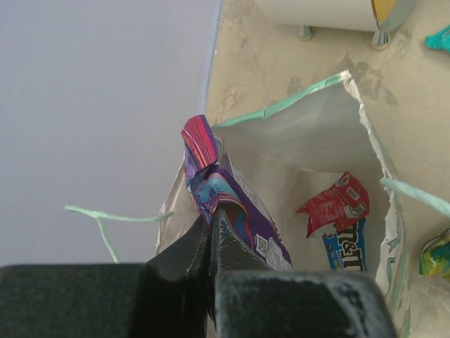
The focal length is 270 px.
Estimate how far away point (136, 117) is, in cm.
45.0
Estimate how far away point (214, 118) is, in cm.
54.7
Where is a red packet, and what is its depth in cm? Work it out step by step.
Location: (339, 205)
Edge pixels: (307, 231), (363, 188)
Size in the image = sqrt((363 - 307)^2 + (231 - 188)^2) = 71 px
Physical size ≈ 9.4 cm
Depth = focal length * physical size / size in the image = 270 * 9.4 / 71 = 35.7 cm
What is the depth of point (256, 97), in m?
0.506
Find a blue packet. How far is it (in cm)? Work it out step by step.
Location: (346, 250)
Edge pixels: (325, 245), (364, 245)
Size in the image = 364 - 325 = 39 px
Physical size ≈ 5.0 cm
Depth = focal length * physical size / size in the image = 270 * 5.0 / 39 = 34.6 cm
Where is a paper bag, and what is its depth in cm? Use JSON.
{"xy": [291, 148], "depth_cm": 28.9}
